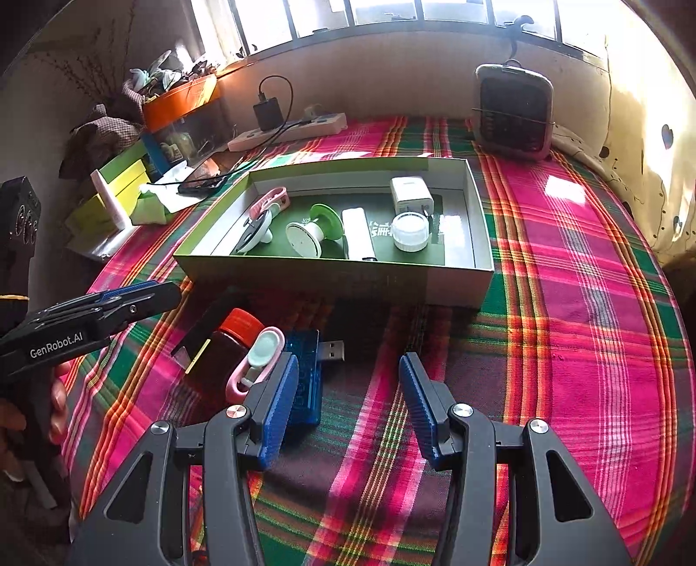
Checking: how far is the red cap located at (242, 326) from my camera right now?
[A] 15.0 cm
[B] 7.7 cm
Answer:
[A]
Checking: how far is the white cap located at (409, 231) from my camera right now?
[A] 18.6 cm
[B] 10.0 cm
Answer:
[A]
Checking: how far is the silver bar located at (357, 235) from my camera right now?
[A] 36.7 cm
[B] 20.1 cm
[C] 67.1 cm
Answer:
[B]
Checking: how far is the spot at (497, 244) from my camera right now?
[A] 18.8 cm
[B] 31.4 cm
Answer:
[A]
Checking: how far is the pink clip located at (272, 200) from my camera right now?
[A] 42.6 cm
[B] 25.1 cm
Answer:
[B]
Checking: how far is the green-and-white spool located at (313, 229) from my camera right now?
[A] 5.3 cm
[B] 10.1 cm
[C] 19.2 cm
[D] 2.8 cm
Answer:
[C]
